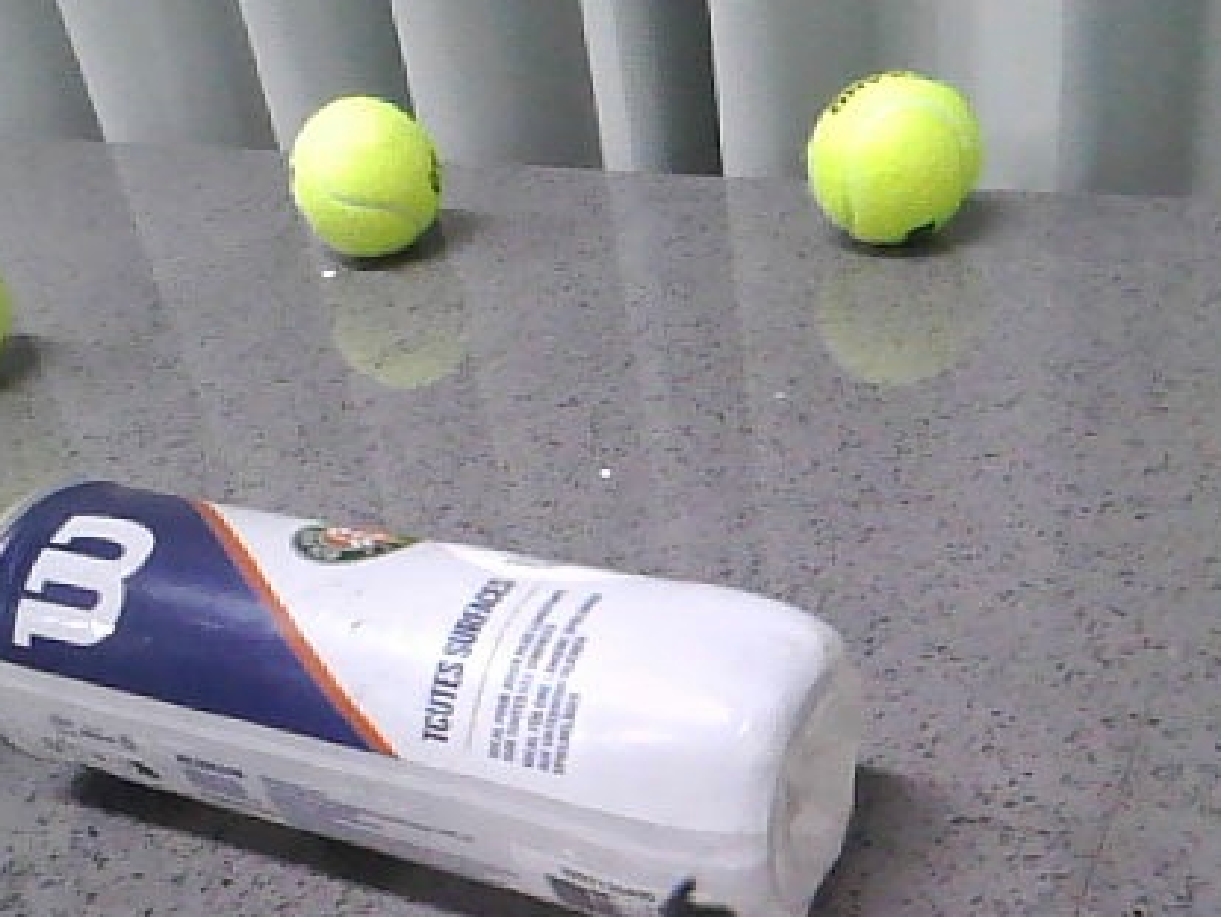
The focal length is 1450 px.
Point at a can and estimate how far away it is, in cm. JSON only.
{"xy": [594, 741], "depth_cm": 28.4}
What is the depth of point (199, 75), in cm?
84.5
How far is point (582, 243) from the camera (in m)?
0.644
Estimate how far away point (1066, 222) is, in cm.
59.4
